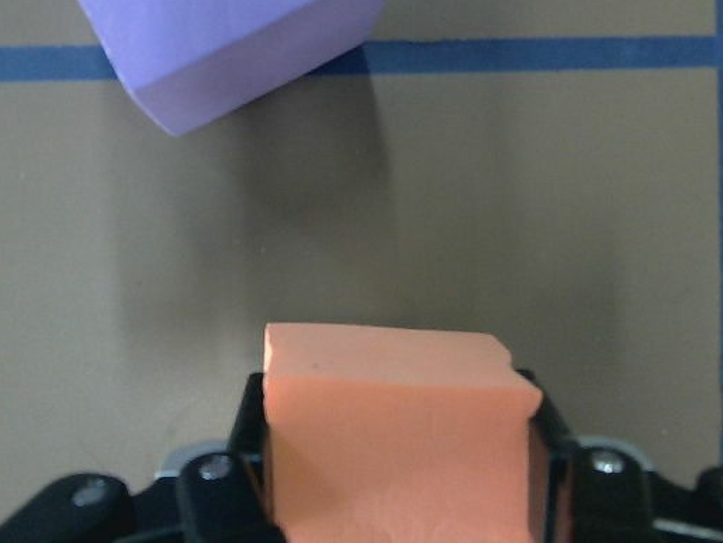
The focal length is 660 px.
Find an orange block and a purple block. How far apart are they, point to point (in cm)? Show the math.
Orange block: at (397, 425), depth ≈ 12.8 cm
Purple block: at (213, 7), depth ≈ 13.1 cm
Difference in the image plane ≈ 9.0 cm
Depth difference = 13.1 - 12.8 = 0.3 cm
Distance = √(difference in the image plane² + depth difference²) = √(9.0² + 0.3²) = 9.0 cm
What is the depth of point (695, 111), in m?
0.204
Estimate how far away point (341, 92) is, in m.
0.191
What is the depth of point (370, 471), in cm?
12.8
